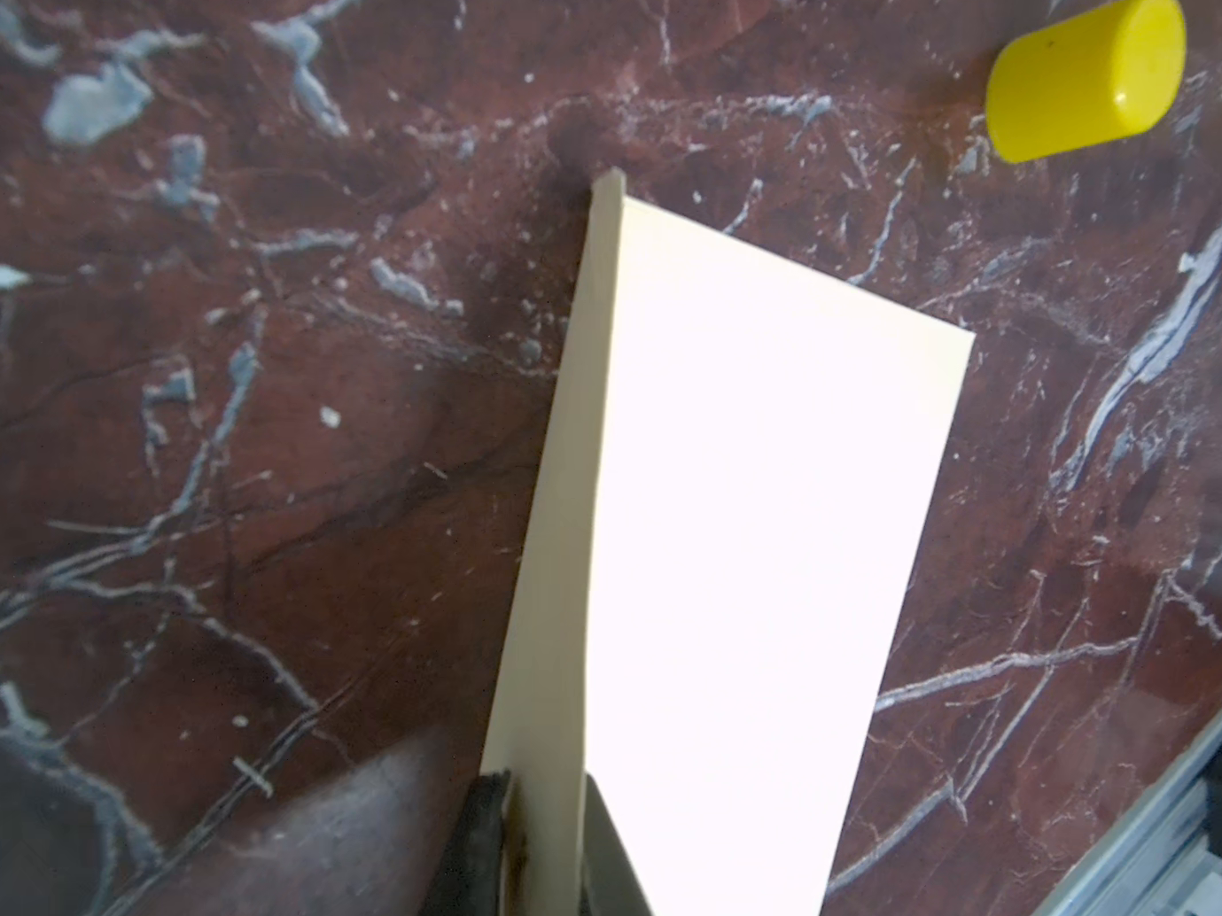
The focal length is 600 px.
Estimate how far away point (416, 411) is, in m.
0.100
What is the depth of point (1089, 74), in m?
0.123
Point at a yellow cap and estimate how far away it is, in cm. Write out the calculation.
Location: (1084, 81)
Edges: (1066, 20), (1111, 139)
Span in pixels = sqrt((1111 - 1066)**2 + (139 - 20)**2) = 127 px
True span ~ 2.6 cm
Distance = focal length * true span / span in pixels = 600 * 2.6 / 127 = 12.3 cm
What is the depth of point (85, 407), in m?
0.083
